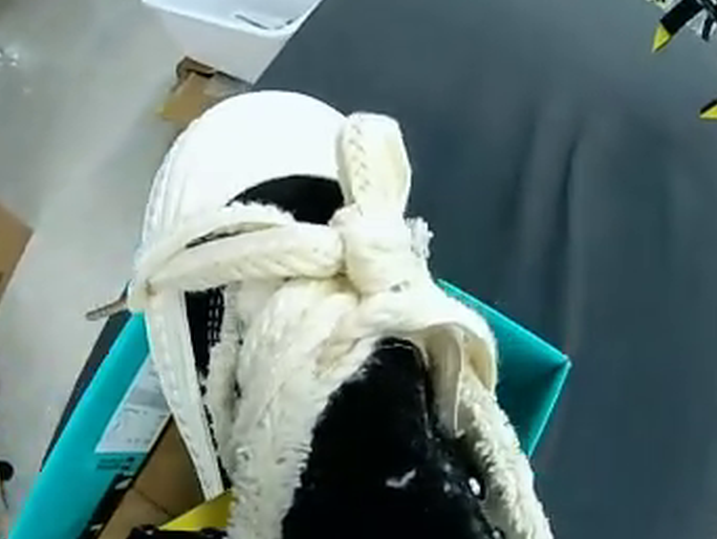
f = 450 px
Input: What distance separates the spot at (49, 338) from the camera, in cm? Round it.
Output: 110 cm.
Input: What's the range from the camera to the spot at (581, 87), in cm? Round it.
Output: 49 cm.
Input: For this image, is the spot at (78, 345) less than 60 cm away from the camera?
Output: No.
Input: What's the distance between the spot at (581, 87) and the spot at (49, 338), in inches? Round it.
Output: 57 in.
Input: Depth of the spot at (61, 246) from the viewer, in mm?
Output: 1205 mm.
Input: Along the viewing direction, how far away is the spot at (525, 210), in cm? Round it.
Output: 42 cm.
